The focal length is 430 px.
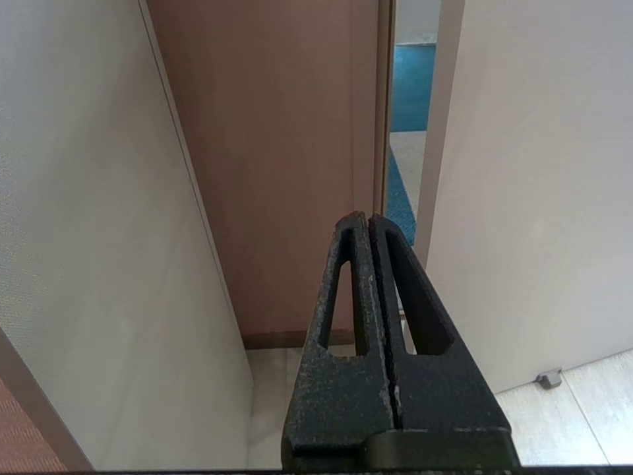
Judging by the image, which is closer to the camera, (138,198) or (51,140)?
(51,140)

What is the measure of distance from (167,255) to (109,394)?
7.23 inches

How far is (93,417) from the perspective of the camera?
33.4 centimetres

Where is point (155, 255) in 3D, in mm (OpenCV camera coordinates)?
(-176, 20, 473)

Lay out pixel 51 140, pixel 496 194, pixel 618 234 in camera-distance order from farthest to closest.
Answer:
pixel 618 234
pixel 496 194
pixel 51 140

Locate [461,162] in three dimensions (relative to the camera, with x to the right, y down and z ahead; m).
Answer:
(0.172, -0.088, 0.503)

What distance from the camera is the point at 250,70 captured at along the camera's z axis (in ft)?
2.08

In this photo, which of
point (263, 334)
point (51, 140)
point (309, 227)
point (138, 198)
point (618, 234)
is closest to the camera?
point (51, 140)

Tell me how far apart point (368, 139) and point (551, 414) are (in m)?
0.63

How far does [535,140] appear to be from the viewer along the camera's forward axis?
504 millimetres

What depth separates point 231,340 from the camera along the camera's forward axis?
2.513 ft

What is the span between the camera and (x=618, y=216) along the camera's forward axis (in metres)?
0.61

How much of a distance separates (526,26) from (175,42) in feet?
1.46

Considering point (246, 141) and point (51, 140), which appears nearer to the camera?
point (51, 140)

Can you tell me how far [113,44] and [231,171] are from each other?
0.33 meters

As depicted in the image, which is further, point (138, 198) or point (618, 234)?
point (618, 234)

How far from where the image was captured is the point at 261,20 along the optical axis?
59.4cm

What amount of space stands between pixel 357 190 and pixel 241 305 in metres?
0.37

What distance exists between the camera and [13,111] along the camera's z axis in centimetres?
27.4

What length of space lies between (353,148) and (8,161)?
53.8 cm

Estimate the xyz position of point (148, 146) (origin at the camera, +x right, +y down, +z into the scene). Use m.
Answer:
(-0.186, -0.101, 0.481)

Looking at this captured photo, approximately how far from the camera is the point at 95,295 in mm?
351

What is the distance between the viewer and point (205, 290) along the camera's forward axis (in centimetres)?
63.6
